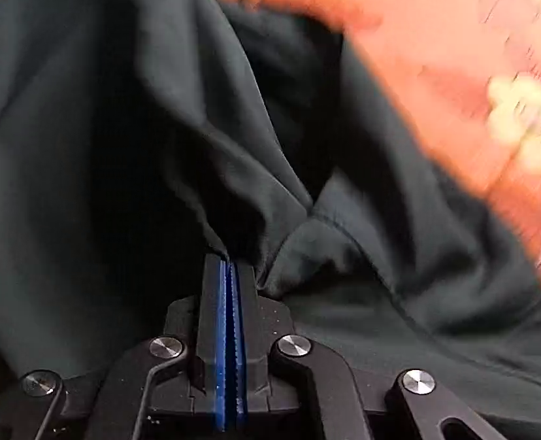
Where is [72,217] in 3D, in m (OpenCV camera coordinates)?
(-0.078, 0.000, 0.149)

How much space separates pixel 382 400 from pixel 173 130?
0.376 feet

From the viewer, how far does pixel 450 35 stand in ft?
0.674

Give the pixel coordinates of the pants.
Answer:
(85, 78)

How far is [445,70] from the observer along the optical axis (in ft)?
0.645

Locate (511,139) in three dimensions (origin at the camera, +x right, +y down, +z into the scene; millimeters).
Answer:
(128, -38, 185)

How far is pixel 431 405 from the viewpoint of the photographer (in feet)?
0.236

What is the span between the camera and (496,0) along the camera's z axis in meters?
0.219

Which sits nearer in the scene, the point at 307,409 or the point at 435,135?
the point at 307,409

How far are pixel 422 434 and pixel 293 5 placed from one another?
215mm

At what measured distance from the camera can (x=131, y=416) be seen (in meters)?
0.064

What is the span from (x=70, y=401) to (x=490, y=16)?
0.943 feet

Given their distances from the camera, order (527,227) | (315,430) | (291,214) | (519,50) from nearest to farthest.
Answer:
(315,430) < (291,214) < (527,227) < (519,50)

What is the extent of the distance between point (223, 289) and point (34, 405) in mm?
58

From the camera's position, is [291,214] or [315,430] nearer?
[315,430]

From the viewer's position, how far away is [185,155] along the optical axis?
144mm

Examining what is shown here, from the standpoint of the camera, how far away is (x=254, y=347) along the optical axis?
8.8 centimetres

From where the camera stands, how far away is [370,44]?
7.88 inches
